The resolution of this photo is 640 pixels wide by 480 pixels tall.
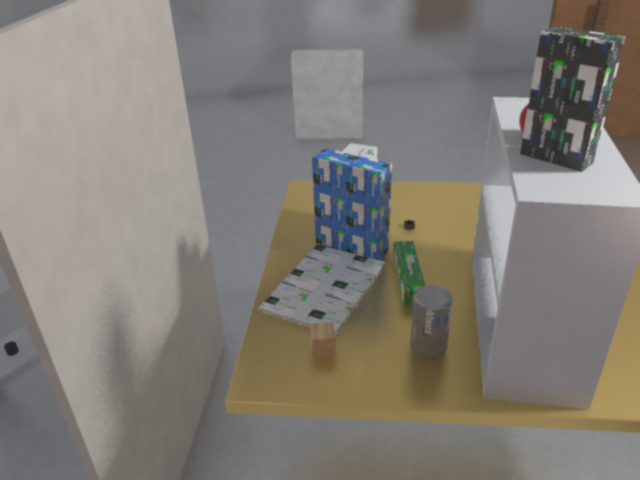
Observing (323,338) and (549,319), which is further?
(323,338)

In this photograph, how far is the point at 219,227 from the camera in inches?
104.01

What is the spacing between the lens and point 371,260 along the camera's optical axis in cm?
125.0

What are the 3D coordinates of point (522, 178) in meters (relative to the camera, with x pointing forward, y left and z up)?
(0.783, -0.279, 0.085)

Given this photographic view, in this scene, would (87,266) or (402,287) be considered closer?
(87,266)

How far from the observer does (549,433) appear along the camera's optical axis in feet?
5.330

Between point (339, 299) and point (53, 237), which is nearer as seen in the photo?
point (53, 237)

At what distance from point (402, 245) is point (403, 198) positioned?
0.926ft

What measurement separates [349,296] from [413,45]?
358.9 centimetres

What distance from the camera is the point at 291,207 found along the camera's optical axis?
148.3cm

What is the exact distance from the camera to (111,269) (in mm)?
1110

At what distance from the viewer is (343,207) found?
123.6 centimetres

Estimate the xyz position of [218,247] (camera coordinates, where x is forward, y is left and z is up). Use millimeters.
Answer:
(2499, 446, -33)

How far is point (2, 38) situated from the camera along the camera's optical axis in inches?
30.41

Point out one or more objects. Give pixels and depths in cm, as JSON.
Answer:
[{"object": "book", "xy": [323, 288], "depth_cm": 117.1}, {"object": "can", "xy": [430, 321], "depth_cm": 95.3}]

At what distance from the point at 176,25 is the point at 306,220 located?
120.55 inches

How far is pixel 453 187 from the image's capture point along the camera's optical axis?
5.072ft

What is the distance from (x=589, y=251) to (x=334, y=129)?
279.0 cm
